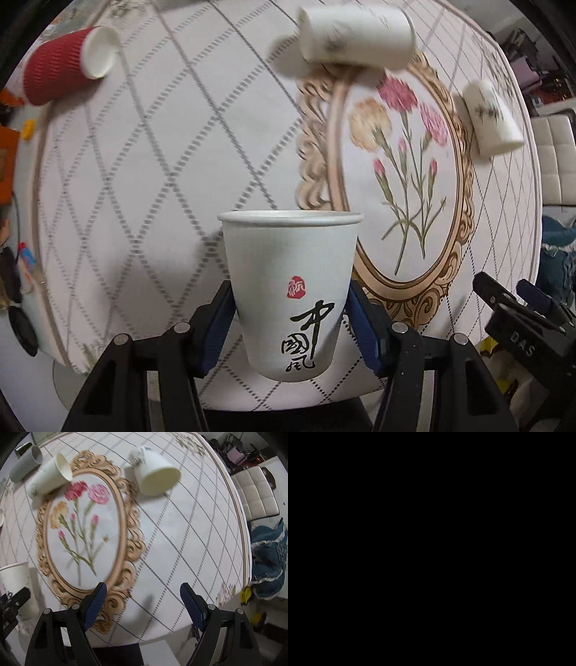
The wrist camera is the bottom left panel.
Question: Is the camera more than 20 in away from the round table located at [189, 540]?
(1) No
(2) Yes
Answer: 1

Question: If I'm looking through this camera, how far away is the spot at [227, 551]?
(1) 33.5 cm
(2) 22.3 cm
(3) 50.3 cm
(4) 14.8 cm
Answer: 2

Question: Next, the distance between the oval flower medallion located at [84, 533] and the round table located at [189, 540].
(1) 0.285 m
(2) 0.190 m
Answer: 2

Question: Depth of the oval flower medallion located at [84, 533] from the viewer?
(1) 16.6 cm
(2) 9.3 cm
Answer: 1

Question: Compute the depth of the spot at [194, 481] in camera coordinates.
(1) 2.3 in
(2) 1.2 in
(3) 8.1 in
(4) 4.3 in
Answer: 3

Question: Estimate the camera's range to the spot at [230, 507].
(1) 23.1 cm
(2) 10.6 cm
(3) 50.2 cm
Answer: 1

